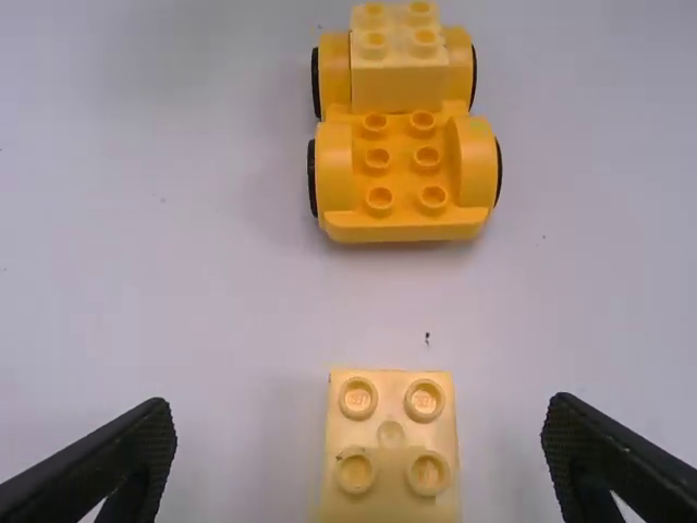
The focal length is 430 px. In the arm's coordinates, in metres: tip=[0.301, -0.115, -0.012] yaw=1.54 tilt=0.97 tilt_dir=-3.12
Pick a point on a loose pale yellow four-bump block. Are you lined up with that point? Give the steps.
Loose pale yellow four-bump block: pixel (391, 463)
Spot straight below the gripper: (363, 426)
Gap right in the picture ≈ 0.007 m
Gap up in the picture ≈ -0.009 m
Picture right, in the arm's axes = (cos(yaw), sin(yaw)) = (cos(1.54), sin(1.54)) = (0.031, 1.000)
Picture up, in the arm's axes = (-sin(yaw), cos(yaw)) = (-1.000, 0.031)
Move = gap right * picture right + gap up * picture up = 0.007 * (0.031, 1.000) + (-0.009) * (-1.000, 0.031) = (0.009, 0.007) m
New position = tip + move = (0.301, -0.115) + (0.009, 0.007) = (0.310, -0.108) m
Length of the move = sqrt(0.009^2 + 0.007^2) = 0.011 m
Lined up (within 0.02 m)? 0.011 < 0.02, so yes
